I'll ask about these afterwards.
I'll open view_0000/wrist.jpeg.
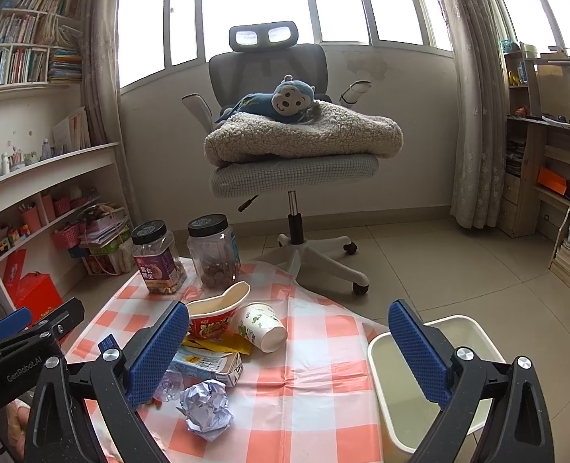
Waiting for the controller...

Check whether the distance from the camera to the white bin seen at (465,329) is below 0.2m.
no

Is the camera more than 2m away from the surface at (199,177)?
no

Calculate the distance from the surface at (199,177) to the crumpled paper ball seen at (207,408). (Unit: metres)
That's roughly 1.302m.

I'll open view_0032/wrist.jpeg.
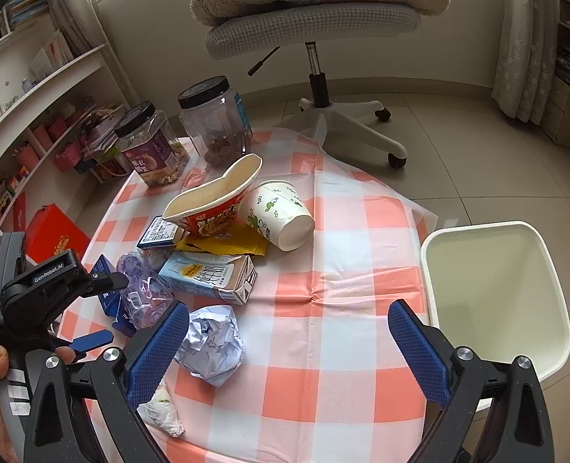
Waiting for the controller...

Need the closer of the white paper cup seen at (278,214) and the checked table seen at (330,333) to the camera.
the checked table

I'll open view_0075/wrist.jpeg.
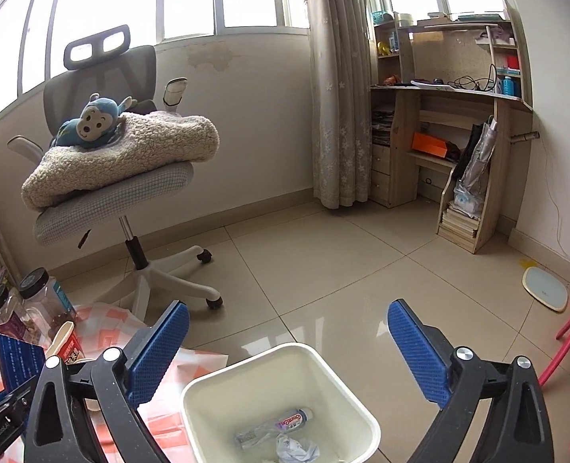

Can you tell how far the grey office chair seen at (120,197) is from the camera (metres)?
0.446m.

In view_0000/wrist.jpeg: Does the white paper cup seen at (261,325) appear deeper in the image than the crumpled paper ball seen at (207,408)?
yes

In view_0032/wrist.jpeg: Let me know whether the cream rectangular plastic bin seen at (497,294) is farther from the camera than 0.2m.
yes

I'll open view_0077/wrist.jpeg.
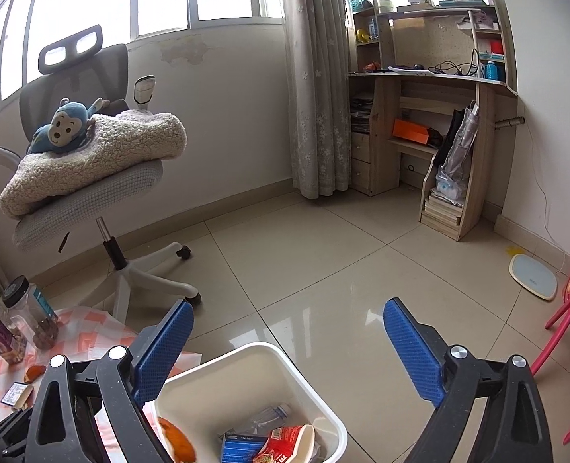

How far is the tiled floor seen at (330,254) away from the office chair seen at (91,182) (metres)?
Looks like 0.850m.

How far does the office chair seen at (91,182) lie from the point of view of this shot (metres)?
Close to 0.426m.

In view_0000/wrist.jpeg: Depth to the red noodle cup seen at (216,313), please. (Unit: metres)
That's 0.362m.

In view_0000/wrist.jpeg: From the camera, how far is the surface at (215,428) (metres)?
Approximately 0.223m.

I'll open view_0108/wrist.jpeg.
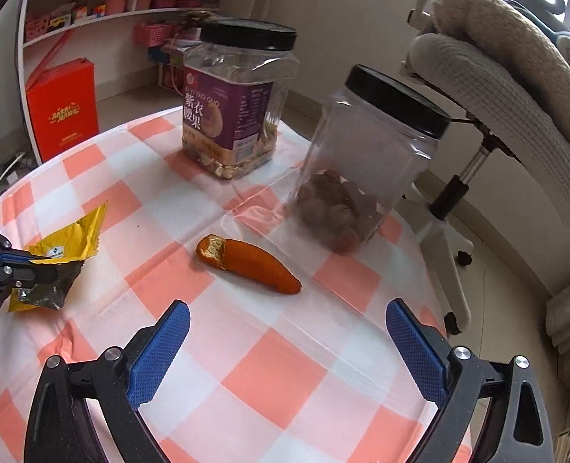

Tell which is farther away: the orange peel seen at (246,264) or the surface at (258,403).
The orange peel seen at (246,264).

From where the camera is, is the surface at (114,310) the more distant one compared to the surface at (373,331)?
no

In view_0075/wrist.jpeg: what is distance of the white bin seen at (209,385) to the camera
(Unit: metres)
The camera is 0.309m from the white bin seen at (209,385).

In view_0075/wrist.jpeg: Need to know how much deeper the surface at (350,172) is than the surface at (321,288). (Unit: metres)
Roughly 0.388m farther from the camera.

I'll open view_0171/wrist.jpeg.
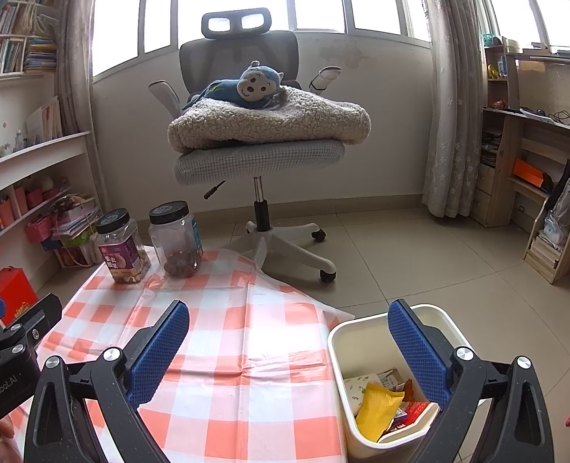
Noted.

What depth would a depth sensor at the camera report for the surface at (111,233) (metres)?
0.455m, roughly.

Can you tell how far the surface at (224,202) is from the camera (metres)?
I'd say 1.403m.

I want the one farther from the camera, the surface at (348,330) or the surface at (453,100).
I think the surface at (453,100).

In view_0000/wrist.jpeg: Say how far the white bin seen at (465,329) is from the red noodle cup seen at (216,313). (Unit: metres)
0.448m

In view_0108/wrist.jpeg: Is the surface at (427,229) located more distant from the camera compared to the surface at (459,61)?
yes

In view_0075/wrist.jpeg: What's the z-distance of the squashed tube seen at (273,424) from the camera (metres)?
0.375m, roughly.

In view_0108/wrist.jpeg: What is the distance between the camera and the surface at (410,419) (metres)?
0.140m from the camera.

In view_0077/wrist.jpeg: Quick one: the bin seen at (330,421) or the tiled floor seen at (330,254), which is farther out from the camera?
I think the tiled floor.

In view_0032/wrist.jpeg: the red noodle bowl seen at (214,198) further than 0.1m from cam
yes

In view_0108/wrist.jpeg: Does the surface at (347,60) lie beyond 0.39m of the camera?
yes

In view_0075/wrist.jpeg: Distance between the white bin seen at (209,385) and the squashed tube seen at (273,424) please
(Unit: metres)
approx 0.187m

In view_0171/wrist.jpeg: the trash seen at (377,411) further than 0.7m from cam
no

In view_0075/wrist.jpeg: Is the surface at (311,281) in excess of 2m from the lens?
no

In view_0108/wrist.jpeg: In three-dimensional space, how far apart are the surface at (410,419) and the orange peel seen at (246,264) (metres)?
~0.194m

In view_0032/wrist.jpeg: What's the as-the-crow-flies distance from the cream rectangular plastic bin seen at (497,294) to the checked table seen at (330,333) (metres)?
0.252m or so.

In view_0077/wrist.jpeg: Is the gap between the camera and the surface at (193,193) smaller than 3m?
yes

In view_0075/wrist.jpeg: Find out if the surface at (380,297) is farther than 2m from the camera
no

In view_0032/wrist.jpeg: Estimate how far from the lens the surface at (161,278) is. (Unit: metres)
0.278m from the camera.

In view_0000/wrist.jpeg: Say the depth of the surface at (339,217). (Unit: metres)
Estimated at 1.416m.

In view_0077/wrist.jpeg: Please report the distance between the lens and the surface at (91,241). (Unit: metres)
1.055m from the camera.

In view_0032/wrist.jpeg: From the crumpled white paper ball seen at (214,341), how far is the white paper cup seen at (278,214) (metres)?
About 0.153m apart.

